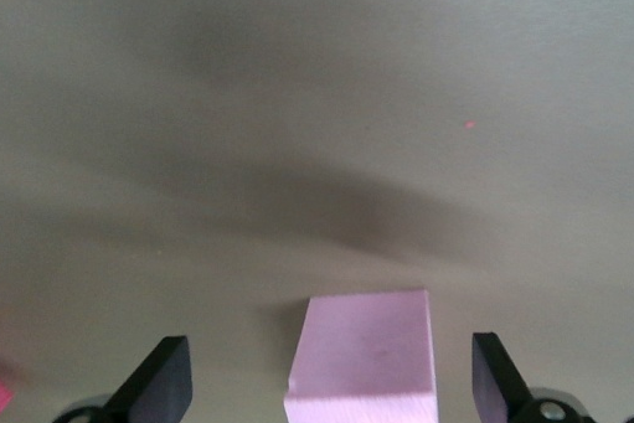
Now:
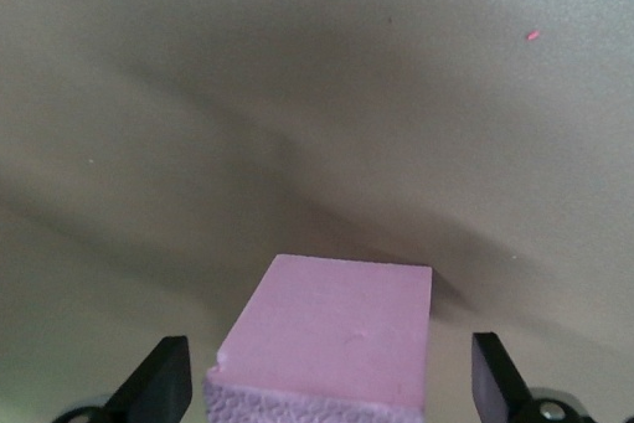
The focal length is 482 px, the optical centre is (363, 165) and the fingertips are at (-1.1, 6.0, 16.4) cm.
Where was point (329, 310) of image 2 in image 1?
[361, 337]
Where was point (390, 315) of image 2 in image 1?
[404, 334]
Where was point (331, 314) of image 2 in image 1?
[364, 340]
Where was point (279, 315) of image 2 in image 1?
[324, 345]
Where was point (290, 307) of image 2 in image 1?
[334, 340]
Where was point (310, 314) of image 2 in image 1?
[349, 343]
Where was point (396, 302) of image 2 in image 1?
[405, 322]
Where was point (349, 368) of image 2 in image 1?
[379, 376]
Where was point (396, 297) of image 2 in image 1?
[405, 318]
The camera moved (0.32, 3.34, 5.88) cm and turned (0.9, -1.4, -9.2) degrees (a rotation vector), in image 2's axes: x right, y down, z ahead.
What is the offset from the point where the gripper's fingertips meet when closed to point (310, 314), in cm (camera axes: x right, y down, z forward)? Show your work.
Same point in image 1: (349, 343)
Lens distortion: small
Corrected for the turn = (349, 343) rotated by (-0.9, 1.4, 9.2) degrees = (332, 348)
Parallax in y = 348 - 314 = 34 px
Pixels from centre = 348 - 165 = 183 px
Depth = (focal length * move down - pixels from centre * move ahead) / parallax = (482 * 3.34 - 183 * 5.88) / 34 = (1609.88 - 1076.04) / 34 = 533.84 / 34 = 15.7 cm
Right of the camera = (x - centre x) * depth / focal length = (310 - 363) * 15.7 / 482 = -1.7 cm
Down from the camera = (y - centre y) * depth / focal length = (314 - 165) * 15.7 / 482 = 4.9 cm
From the fingertips = (right, down, depth) - fingertips = (-1.7, 4.9, 15.7) - (-1.1, 6.0, 16.4) = (-0.6, -1.1, -0.7) cm
Between the fingers? maybe
